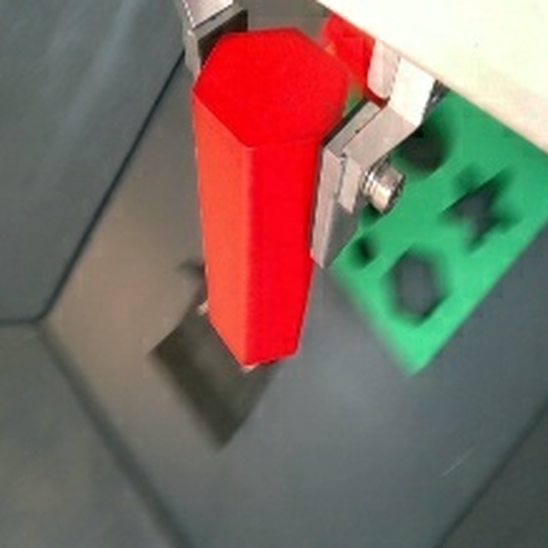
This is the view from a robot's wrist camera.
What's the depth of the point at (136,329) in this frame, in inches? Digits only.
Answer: 19.9
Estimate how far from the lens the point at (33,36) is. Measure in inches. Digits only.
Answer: 17.1
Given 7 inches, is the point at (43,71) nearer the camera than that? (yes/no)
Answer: no
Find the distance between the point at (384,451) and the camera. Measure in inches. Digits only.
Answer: 16.4
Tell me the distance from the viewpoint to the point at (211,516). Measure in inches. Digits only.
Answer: 18.5
